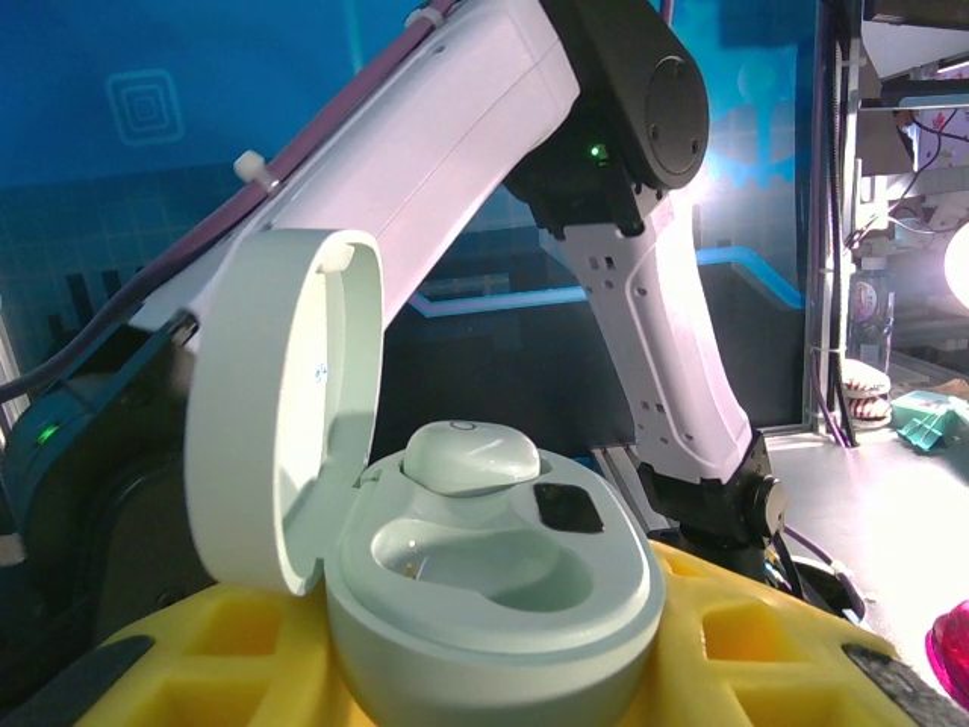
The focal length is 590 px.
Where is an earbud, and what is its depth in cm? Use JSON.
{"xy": [456, 458], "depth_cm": 8.5}
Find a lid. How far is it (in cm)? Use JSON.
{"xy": [291, 352], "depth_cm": 5.8}
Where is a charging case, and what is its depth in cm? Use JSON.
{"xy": [539, 567], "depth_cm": 7.0}
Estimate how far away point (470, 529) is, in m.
0.074
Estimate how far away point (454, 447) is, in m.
0.087
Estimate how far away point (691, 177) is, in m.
0.280
